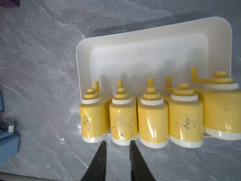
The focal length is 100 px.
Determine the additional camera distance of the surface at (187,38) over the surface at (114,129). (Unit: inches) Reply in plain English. That's about 1.7 inches.
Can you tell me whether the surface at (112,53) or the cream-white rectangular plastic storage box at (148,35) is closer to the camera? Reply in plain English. The cream-white rectangular plastic storage box at (148,35), it seems.
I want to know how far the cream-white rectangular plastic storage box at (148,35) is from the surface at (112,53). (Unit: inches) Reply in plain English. Approximately 3.3 inches.
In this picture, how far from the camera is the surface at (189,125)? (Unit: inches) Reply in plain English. About 5.6 inches.
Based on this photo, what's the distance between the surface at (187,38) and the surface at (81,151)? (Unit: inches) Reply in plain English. It comes to 14.1 inches.
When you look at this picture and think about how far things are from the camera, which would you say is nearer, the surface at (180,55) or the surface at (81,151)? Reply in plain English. The closer one is the surface at (180,55).
